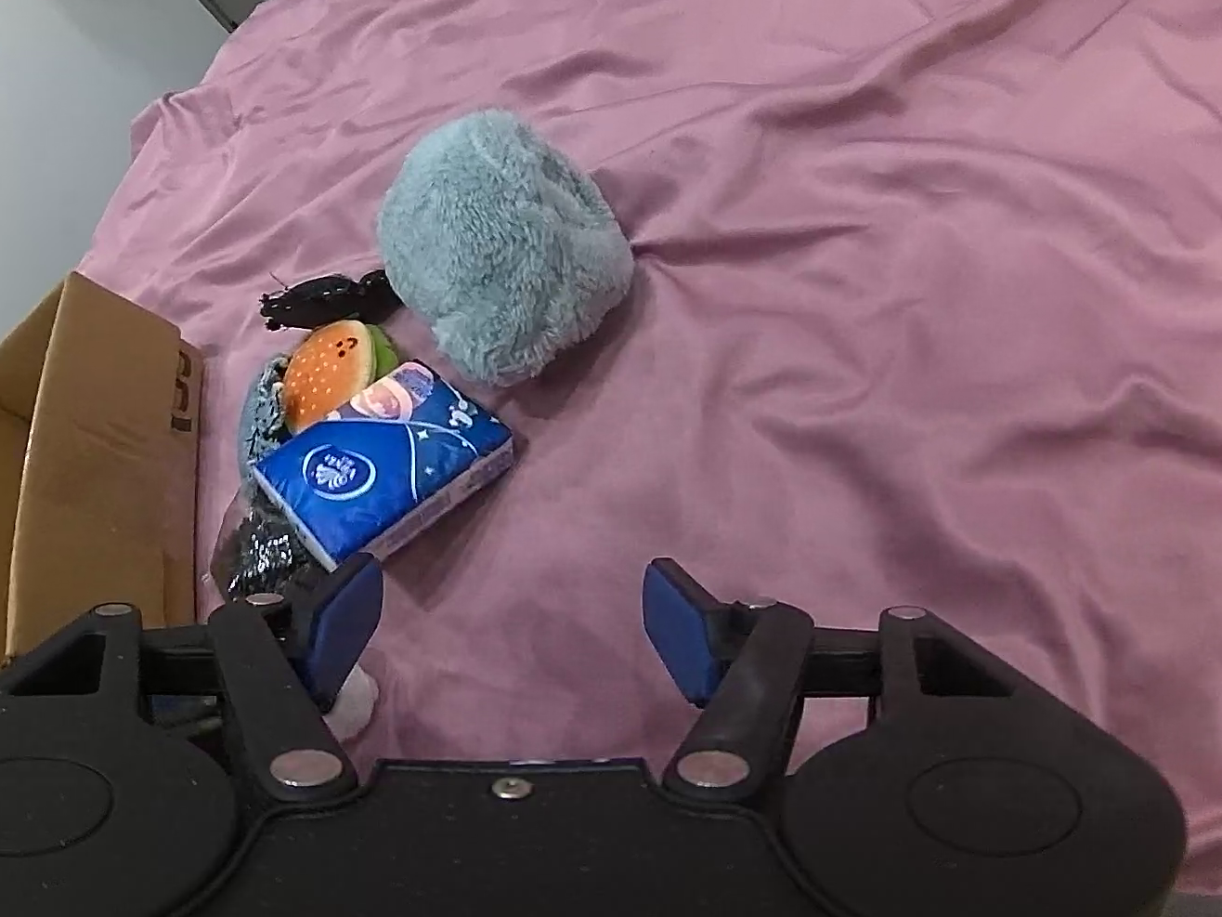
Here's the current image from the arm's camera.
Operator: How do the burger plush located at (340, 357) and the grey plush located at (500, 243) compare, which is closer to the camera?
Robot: Between the burger plush located at (340, 357) and the grey plush located at (500, 243), the one that comes first in depth is the grey plush.
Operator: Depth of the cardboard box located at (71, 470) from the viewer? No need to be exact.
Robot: Looking through the camera, the cardboard box located at (71, 470) is about 25 centimeters away.
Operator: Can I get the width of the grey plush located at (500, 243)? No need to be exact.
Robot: The grey plush located at (500, 243) measures 7 centimeters across.
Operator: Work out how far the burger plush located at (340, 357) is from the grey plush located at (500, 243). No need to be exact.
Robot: A string stretched from the burger plush located at (340, 357) to the grey plush located at (500, 243) would measure 9 centimeters.
